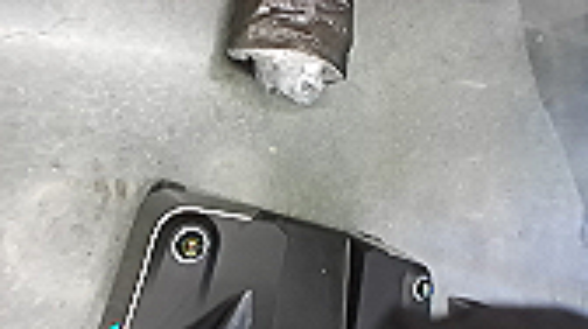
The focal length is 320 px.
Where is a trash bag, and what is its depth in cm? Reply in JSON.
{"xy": [292, 29], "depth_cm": 70.0}
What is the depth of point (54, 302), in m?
0.667
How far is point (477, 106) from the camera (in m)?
1.348
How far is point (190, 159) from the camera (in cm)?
78.2
